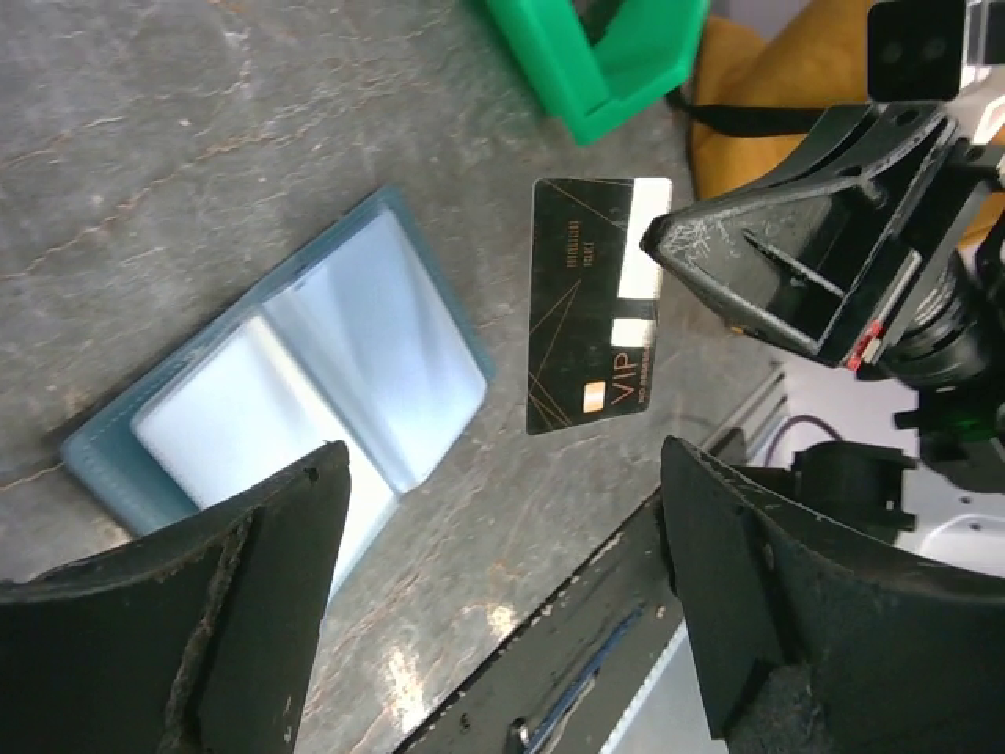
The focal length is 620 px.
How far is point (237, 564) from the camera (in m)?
0.088
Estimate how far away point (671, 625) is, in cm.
47.1
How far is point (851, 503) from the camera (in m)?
0.436
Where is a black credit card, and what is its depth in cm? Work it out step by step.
Location: (594, 283)
Edge pixels: (594, 419), (603, 179)
Apparent size = √((603 - 594)² + (419 - 179)²) = 240 px
Physical size ≈ 8.2 cm
Distance = focal length × physical size / apparent size = 620 × 8.2 / 240 = 21.2 cm
